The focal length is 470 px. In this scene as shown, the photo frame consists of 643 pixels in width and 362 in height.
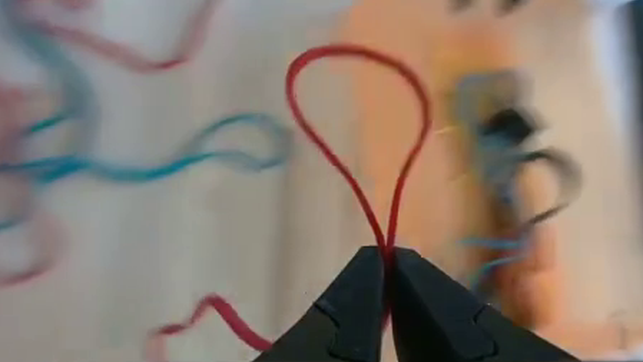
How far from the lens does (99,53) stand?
0.228 metres

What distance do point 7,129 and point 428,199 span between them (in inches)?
9.02

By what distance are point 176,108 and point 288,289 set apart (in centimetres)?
10.9

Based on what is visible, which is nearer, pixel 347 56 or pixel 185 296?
pixel 185 296

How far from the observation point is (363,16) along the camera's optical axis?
313 millimetres

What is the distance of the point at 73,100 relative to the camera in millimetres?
219

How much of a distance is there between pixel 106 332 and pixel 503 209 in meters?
0.260

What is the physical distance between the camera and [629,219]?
42.3cm

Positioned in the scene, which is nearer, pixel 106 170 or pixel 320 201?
pixel 106 170

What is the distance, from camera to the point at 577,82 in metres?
0.426

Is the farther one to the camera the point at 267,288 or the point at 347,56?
the point at 347,56

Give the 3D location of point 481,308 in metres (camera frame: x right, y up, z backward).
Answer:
(0.026, -0.021, -0.074)

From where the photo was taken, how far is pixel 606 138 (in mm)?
431

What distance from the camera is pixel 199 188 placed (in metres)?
0.238

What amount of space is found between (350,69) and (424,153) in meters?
0.075

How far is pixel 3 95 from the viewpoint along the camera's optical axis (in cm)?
20.6

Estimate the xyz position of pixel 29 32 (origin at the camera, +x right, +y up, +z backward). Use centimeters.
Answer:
(-12.9, 6.6, -21.6)

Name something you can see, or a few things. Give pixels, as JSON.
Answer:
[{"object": "thin red rubber band", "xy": [355, 130]}]
